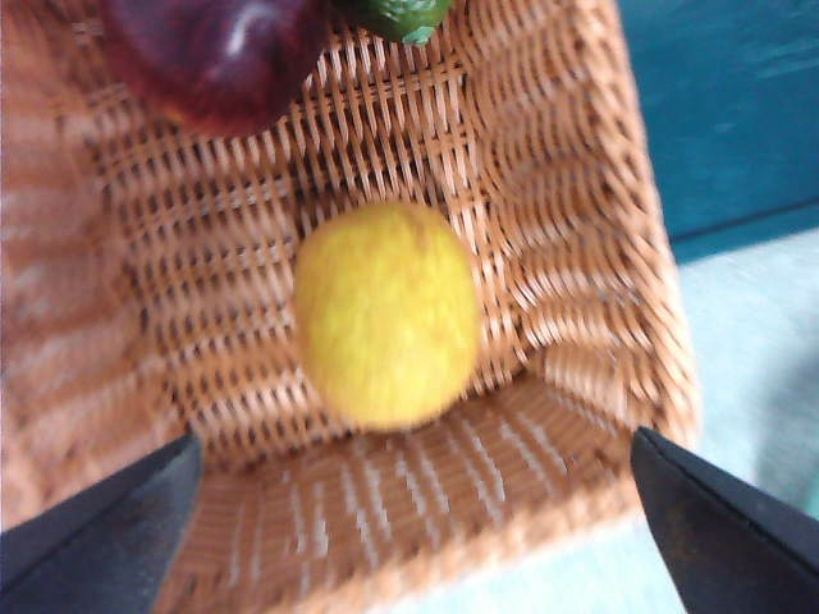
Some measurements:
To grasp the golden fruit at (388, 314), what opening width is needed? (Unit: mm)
56
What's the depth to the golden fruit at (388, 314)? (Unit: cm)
16.5
